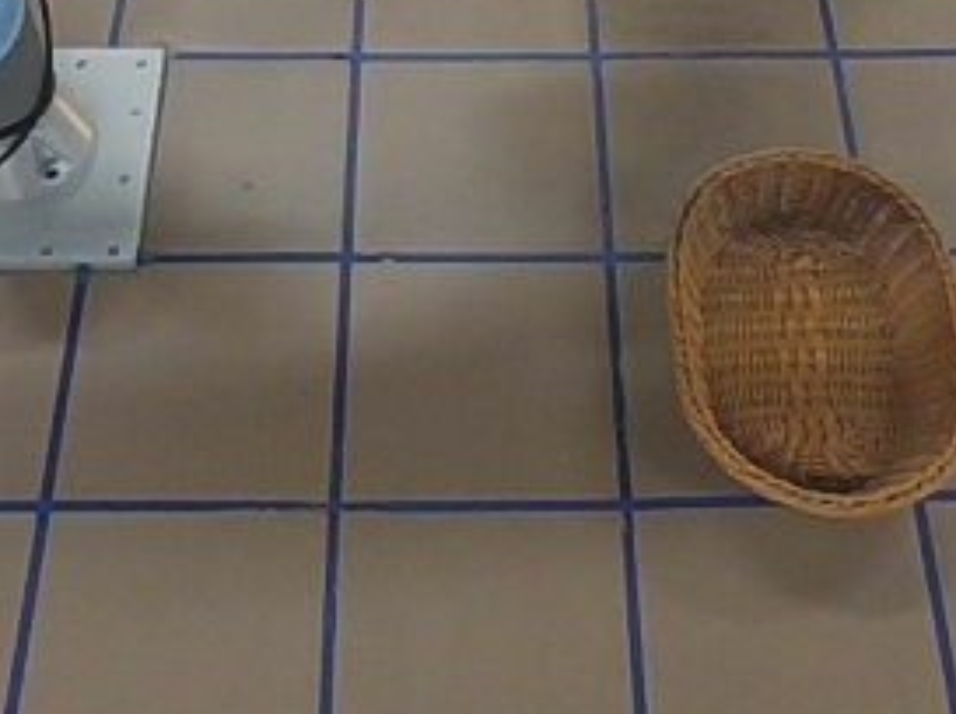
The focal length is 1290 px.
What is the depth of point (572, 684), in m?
0.990
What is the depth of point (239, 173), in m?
1.228
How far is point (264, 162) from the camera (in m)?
1.235
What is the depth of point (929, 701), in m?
0.980
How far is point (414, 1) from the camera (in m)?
1.341
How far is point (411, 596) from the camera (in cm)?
102.7
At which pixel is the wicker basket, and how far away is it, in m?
(842, 386), 1.096 m
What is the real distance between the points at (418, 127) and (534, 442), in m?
0.352
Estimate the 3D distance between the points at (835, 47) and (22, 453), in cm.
86.7
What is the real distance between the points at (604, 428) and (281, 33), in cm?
53.9
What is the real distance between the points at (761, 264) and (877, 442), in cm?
19.0
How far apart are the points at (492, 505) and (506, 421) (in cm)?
7.9
